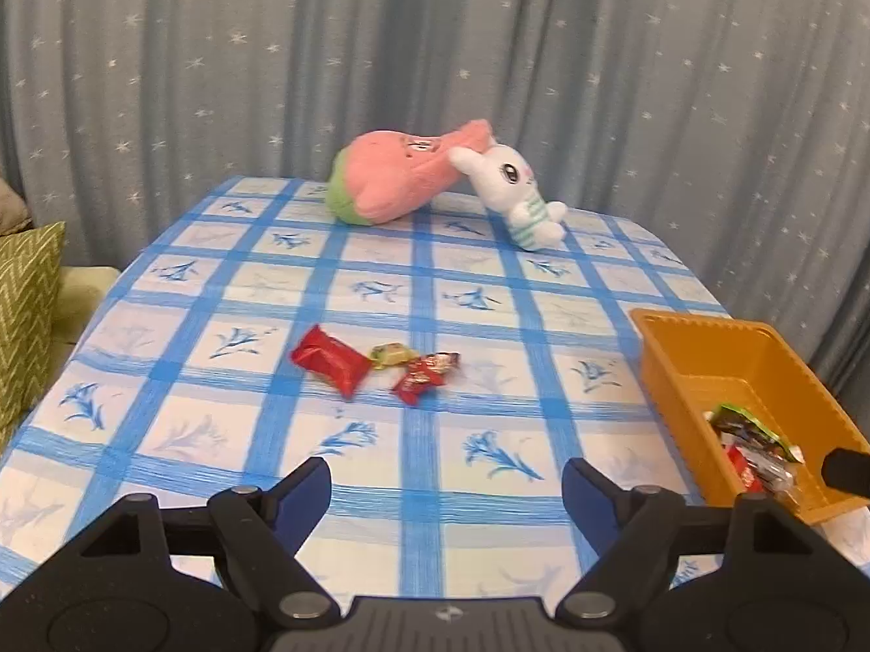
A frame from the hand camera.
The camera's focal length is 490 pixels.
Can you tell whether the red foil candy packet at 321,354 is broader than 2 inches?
no

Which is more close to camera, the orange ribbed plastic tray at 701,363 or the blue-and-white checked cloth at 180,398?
blue-and-white checked cloth

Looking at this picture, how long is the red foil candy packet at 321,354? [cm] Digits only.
6

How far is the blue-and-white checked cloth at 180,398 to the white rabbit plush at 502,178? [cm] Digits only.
45

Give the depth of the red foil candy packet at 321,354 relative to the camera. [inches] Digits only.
15

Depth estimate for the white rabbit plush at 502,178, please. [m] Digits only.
0.59

